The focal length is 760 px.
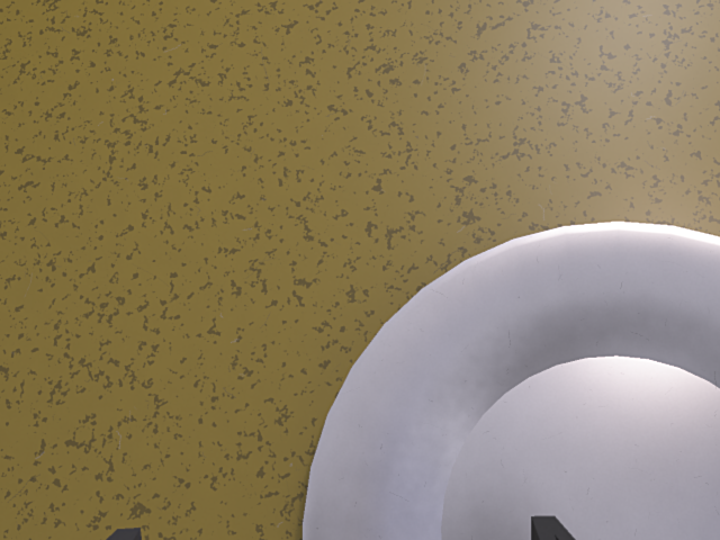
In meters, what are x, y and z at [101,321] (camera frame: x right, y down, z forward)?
(-0.099, 0.020, 0.294)

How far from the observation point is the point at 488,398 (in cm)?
26.0

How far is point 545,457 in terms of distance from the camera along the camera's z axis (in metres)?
0.253

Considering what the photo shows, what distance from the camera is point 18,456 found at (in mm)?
284

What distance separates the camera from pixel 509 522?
0.250 metres

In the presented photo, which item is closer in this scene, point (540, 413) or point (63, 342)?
point (540, 413)

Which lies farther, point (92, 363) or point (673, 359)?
point (92, 363)

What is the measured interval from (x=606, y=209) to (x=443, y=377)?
3.43 inches

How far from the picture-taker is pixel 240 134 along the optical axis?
0.306 m

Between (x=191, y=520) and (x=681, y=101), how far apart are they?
236 millimetres

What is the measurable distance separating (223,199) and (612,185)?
14.9 cm

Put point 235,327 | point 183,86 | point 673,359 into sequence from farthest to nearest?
point 183,86 → point 235,327 → point 673,359

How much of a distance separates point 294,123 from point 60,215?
101 millimetres

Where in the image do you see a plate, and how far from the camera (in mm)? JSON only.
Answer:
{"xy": [599, 398], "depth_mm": 256}

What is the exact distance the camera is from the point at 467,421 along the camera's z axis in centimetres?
25.9

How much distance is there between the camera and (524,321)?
0.852ft

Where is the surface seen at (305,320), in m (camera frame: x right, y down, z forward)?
(-0.020, 0.019, 0.282)

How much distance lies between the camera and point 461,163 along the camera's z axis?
0.949 ft
